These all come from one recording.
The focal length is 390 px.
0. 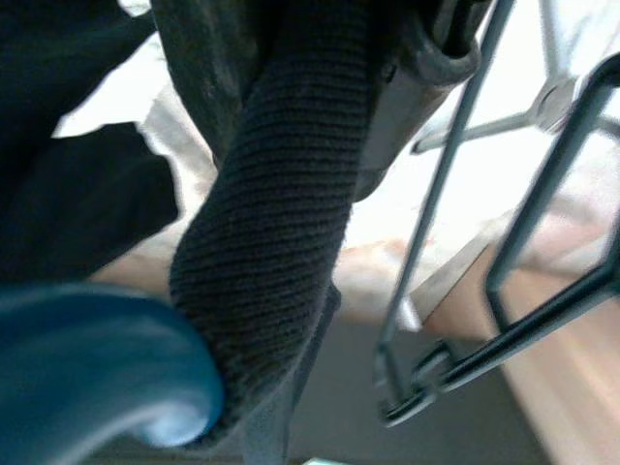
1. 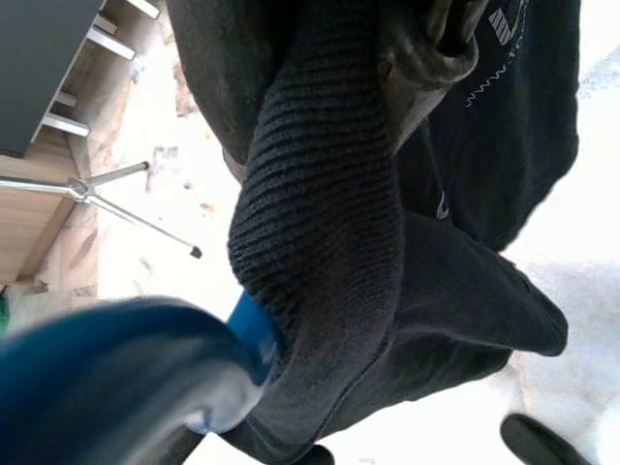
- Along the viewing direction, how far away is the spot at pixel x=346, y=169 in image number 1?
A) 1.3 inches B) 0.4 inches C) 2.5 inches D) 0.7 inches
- C) 2.5 inches
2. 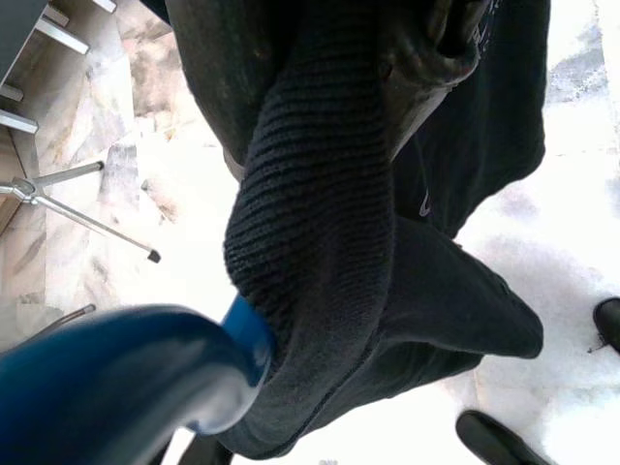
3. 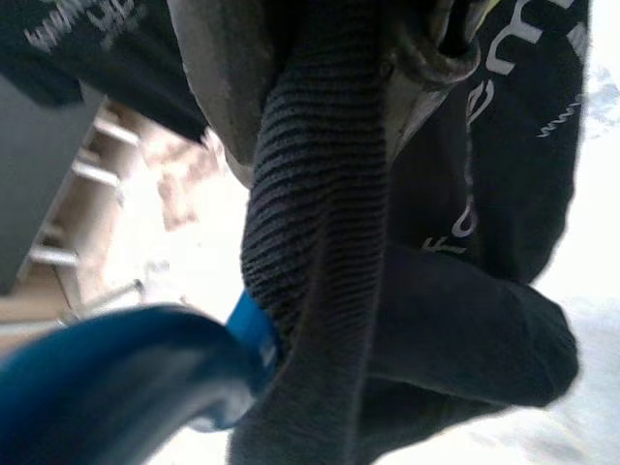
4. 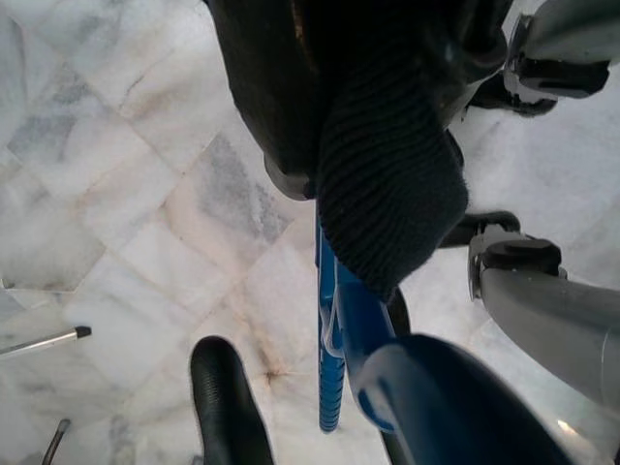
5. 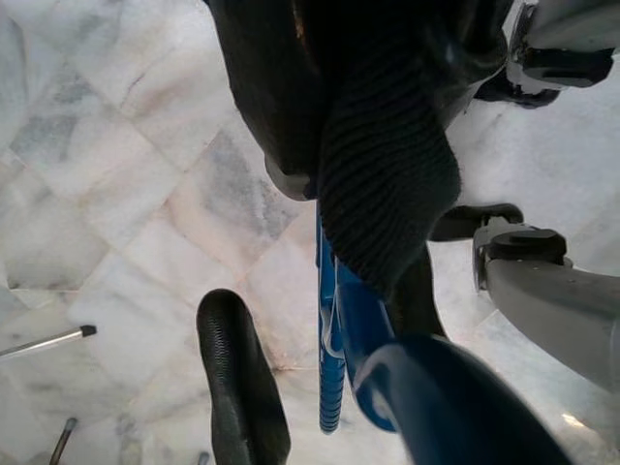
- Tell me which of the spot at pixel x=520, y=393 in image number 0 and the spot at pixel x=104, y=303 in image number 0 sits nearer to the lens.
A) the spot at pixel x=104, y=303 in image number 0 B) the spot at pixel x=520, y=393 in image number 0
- A) the spot at pixel x=104, y=303 in image number 0
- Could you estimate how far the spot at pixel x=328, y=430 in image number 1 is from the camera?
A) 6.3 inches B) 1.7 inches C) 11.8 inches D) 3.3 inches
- A) 6.3 inches
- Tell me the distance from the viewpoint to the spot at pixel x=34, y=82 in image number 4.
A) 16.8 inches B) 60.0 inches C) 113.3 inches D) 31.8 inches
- D) 31.8 inches
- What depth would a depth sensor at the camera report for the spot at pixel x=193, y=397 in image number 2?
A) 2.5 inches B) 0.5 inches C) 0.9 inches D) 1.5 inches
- A) 2.5 inches
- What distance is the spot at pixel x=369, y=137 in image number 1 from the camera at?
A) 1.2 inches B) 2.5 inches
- B) 2.5 inches
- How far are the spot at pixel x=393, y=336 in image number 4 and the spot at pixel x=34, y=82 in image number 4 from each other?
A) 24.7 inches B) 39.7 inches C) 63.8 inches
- B) 39.7 inches
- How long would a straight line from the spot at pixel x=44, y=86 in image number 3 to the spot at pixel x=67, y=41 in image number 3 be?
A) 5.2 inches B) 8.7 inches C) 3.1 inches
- A) 5.2 inches
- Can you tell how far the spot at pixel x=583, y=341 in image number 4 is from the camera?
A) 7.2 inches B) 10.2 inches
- B) 10.2 inches
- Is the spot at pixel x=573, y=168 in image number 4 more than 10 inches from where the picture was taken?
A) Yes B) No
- A) Yes
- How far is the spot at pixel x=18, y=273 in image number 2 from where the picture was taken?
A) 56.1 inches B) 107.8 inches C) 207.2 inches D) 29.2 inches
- A) 56.1 inches
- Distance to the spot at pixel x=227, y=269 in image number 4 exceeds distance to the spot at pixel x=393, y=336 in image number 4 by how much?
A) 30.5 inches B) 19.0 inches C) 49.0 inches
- A) 30.5 inches
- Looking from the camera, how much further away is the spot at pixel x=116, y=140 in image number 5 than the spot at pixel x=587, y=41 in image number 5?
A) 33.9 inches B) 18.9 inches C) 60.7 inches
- B) 18.9 inches
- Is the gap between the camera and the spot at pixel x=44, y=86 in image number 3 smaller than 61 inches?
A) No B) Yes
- B) Yes
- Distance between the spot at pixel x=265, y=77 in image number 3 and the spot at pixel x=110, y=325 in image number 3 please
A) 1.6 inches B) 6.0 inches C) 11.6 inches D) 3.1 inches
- A) 1.6 inches
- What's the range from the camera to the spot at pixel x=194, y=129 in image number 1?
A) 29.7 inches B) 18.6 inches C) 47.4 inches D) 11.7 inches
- C) 47.4 inches
